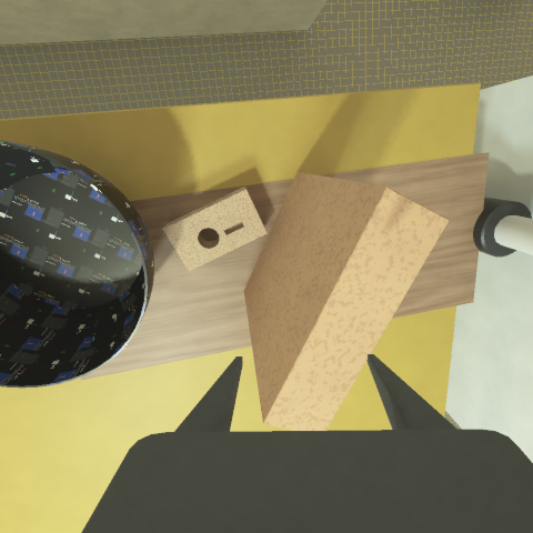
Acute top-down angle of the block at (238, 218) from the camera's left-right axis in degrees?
25 deg

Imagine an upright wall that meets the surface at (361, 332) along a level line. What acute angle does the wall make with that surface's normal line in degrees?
0 deg

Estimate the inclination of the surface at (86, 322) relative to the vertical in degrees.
24 deg

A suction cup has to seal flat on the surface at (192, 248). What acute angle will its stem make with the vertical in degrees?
1 deg

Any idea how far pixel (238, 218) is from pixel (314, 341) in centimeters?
23 cm

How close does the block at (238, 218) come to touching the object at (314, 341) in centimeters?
1 cm

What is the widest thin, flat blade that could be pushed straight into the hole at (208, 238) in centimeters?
3 cm

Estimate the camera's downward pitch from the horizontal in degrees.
70 deg

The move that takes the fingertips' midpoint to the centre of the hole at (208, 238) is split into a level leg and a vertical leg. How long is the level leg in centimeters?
6 cm

